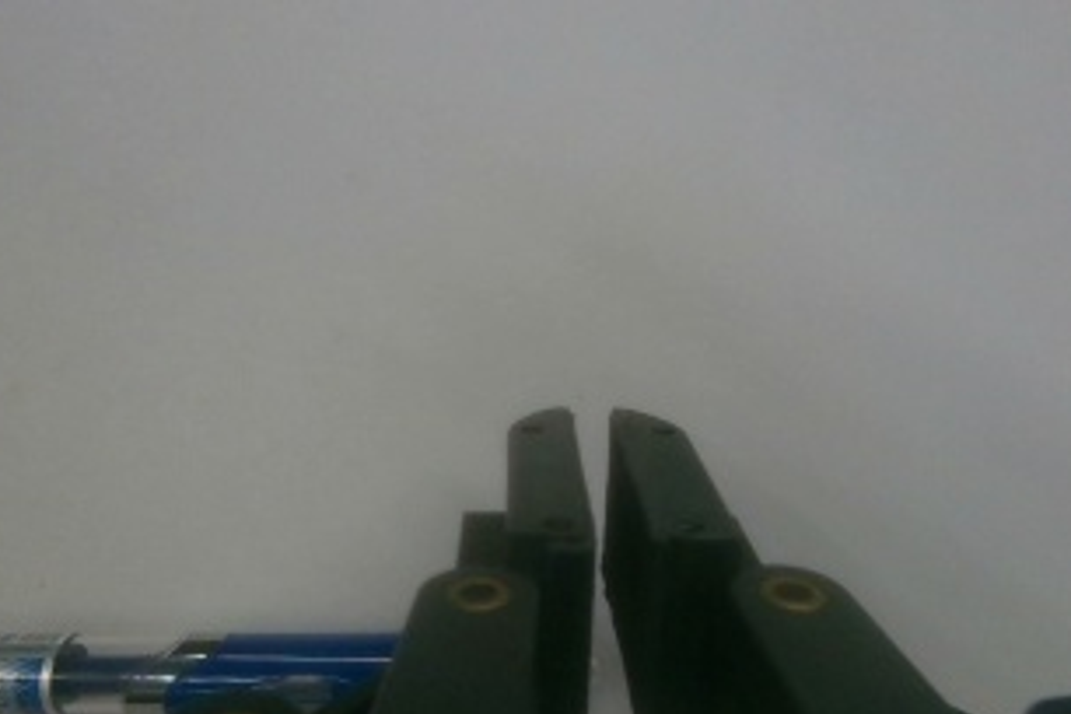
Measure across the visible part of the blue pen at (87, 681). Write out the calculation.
Real span ≈ 1.2 cm
Opposite edges: (87, 638), (87, 712)
Span in the image = 712 - 638 = 74 px
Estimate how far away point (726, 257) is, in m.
0.163
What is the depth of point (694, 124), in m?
0.182
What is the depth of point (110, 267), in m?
0.155
